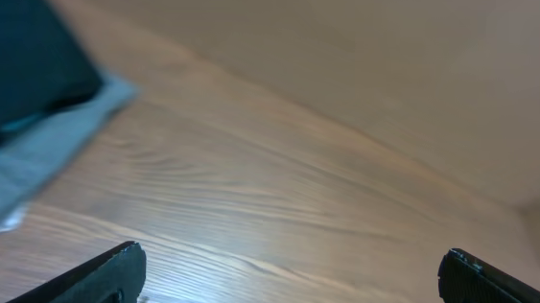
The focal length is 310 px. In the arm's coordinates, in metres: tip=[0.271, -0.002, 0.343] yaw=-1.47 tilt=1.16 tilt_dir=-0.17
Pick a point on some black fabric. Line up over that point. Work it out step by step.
Black fabric: at (42, 77)
Spot straight below the gripper: below the image
Error right in the image: about -0.156 m
Error up in the image: about 0.210 m
Image right, in the arm's axes = (cos(yaw), sin(yaw)) = (cos(-1.47), sin(-1.47)) = (0.101, -0.995)
Image up, in the arm's axes = (-sin(yaw), cos(yaw)) = (0.995, 0.101)
Move = error right * image right + error up * image up = -0.156 * (0.101, -0.995) + 0.210 * (0.995, 0.101) = (0.193, 0.176) m
New position = tip + move = (0.271, -0.002) + (0.193, 0.176) = (0.464, 0.174) m
Distance to move = sqrt(0.193^2 + 0.176^2) = 0.261 m
Lined up to begin with (within 0.02 m)? 0.261 >= 0.02, so no
